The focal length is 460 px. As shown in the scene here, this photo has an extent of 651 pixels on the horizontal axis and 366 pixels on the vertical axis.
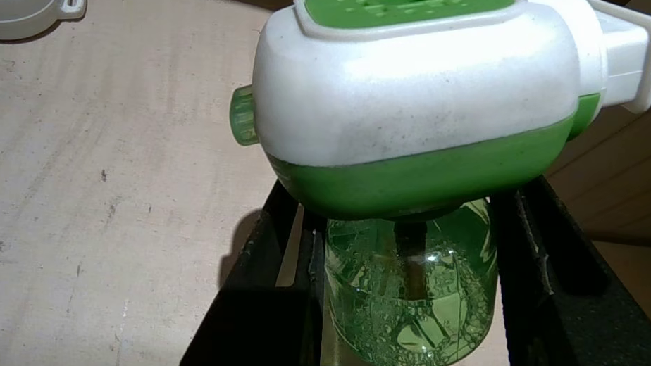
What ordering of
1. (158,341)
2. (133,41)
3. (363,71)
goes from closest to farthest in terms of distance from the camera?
(363,71)
(158,341)
(133,41)

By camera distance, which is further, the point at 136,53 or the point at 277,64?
the point at 136,53

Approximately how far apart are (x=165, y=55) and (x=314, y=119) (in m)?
0.187

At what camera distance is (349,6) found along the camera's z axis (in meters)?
0.075

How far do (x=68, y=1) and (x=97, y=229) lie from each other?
0.374ft

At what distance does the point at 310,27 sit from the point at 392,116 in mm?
19

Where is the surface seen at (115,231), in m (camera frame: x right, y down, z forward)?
(-0.083, 0.019, 0.190)

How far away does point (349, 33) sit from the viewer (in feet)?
0.220

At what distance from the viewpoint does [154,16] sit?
23.6 centimetres

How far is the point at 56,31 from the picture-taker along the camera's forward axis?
0.220m

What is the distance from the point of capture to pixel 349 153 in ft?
0.220

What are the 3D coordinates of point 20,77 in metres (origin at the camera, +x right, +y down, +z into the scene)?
(-0.131, -0.046, 0.208)

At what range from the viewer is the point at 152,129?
212 mm

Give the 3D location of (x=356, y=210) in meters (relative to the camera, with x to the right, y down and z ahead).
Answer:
(0.005, 0.004, 0.075)

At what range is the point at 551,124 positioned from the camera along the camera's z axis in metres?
0.069

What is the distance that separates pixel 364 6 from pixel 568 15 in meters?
0.035

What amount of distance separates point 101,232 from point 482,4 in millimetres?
170

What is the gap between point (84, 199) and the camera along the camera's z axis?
193 mm

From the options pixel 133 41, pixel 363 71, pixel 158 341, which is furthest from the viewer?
pixel 133 41

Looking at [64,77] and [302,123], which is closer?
[302,123]

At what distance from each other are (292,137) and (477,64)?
0.030 meters

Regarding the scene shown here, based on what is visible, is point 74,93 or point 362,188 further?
point 74,93

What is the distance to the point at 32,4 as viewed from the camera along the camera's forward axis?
20.1 centimetres
